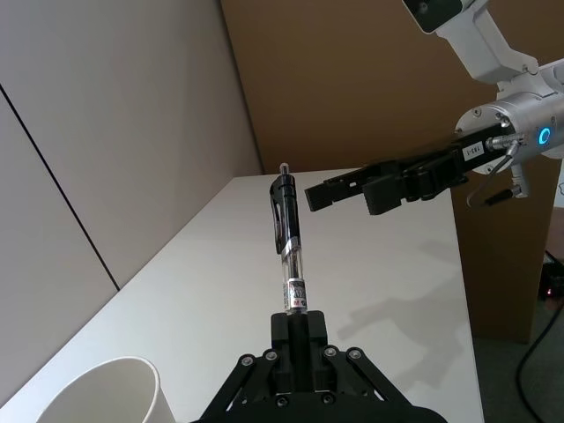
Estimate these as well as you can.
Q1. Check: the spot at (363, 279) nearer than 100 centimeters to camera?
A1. yep

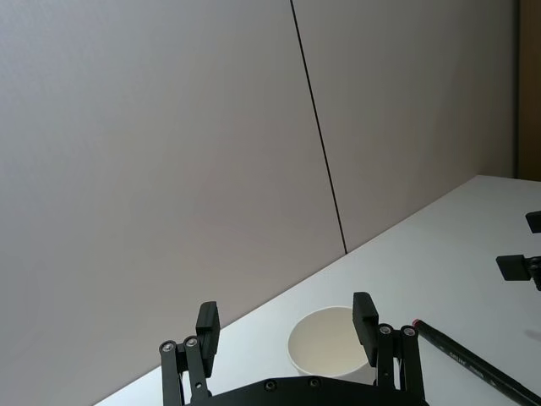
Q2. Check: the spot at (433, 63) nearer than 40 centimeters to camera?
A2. nope

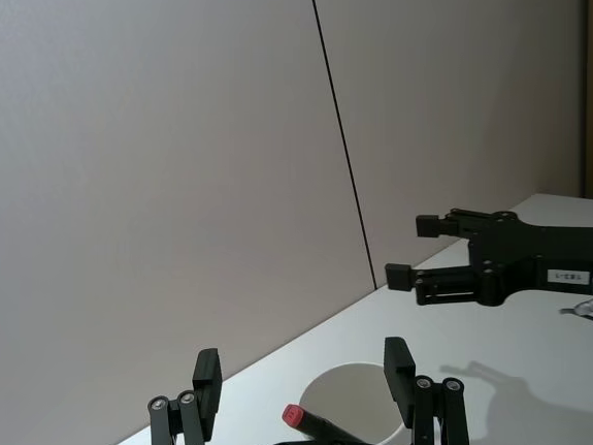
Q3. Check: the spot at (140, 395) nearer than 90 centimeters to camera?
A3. yep

